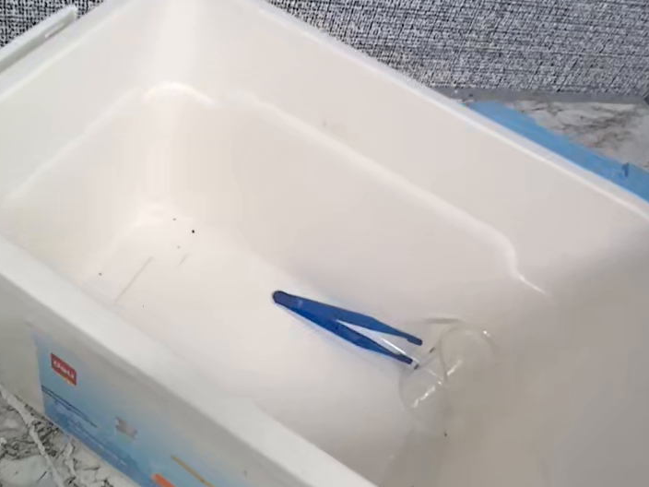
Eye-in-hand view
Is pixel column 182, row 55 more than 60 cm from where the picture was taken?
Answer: no
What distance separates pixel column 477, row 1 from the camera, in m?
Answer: Pixel column 477, row 1 sits about 0.69 m away.
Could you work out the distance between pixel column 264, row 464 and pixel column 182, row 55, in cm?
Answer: The distance is about 27 cm.
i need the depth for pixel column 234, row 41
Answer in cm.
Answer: Somewhere near 38 cm.
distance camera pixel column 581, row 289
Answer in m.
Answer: Estimated at 0.38 m.
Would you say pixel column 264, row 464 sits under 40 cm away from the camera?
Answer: yes
